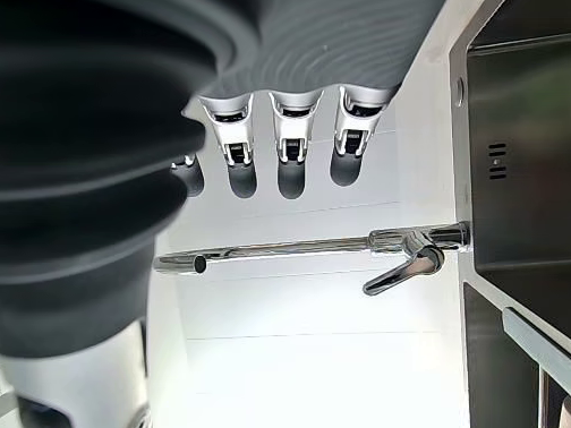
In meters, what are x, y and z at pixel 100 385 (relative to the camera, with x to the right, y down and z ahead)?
(-0.034, 0.031, 0.064)

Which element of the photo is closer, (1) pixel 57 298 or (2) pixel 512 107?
(1) pixel 57 298

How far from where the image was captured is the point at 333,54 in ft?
0.29

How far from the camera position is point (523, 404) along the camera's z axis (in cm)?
54.9

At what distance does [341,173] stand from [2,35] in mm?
157

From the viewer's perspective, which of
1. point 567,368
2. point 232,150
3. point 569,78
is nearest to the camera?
point 232,150

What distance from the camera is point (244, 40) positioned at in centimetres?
7.1

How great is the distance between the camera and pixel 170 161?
0.06m

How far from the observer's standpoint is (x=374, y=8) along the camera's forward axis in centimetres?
7.5

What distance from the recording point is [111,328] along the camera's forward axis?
0.06 m

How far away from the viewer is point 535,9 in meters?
0.39

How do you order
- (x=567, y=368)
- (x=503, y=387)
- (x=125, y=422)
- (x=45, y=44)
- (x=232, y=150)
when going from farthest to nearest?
1. (x=503, y=387)
2. (x=567, y=368)
3. (x=232, y=150)
4. (x=125, y=422)
5. (x=45, y=44)

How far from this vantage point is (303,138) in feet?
0.55

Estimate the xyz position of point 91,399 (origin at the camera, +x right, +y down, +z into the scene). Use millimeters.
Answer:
(-35, 34, 64)

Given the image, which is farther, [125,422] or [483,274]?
[483,274]

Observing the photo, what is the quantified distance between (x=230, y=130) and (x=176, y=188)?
0.353 feet

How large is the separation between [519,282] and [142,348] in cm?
48.2

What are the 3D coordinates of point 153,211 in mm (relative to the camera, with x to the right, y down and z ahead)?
(-23, 0, 61)

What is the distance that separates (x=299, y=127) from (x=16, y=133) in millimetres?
120

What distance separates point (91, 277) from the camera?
54 millimetres

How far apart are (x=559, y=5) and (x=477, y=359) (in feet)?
1.58

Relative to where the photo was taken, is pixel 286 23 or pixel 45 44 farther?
pixel 286 23

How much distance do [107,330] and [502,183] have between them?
1.732 feet
